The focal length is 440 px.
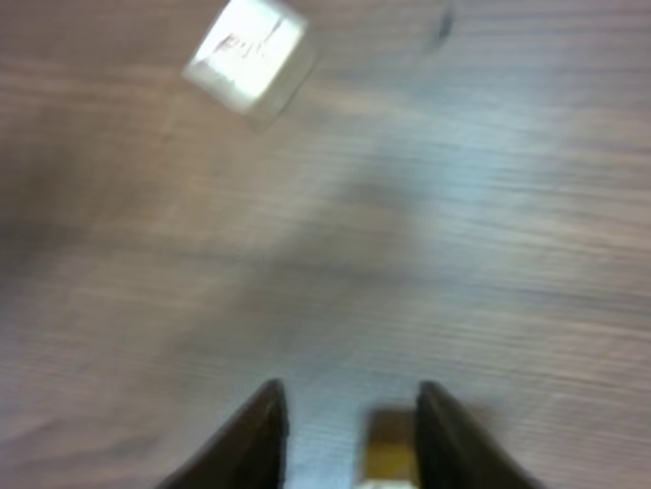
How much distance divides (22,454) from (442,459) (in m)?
0.226

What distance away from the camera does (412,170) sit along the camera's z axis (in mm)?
182

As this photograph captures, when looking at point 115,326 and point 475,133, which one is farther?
point 115,326

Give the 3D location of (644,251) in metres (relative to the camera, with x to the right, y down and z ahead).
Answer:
(0.130, 0.003, 0.171)

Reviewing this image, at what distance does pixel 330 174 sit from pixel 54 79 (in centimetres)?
13.2

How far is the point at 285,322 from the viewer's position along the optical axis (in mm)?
193

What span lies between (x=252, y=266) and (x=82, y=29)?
13.0 cm

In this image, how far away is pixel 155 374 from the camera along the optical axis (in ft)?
0.663

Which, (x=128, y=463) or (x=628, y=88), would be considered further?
(x=128, y=463)

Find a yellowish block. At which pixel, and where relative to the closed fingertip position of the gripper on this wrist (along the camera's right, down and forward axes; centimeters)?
(389,442), offset (2.3, 5.1, 9.5)

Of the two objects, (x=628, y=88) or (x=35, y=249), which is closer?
(x=628, y=88)

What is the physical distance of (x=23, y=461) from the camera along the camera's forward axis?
0.700 feet

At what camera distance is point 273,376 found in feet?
0.640

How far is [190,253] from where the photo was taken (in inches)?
7.76

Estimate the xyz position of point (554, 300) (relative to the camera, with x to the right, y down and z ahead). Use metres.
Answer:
(0.095, 0.023, 0.177)

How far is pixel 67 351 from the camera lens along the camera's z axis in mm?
207

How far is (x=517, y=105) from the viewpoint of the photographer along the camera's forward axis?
0.574 ft

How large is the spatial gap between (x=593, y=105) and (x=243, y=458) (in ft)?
0.602
